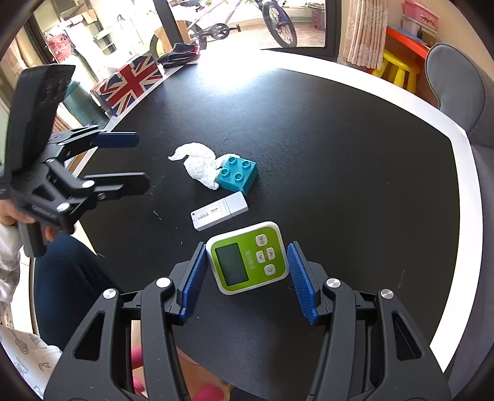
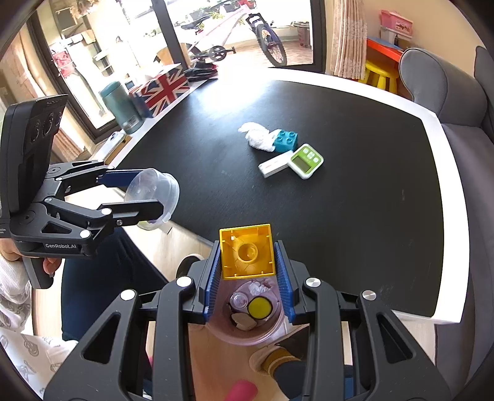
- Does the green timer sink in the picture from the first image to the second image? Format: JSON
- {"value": "no"}
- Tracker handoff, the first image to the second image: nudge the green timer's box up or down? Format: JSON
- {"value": "up"}
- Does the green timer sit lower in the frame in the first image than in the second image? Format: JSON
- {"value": "yes"}
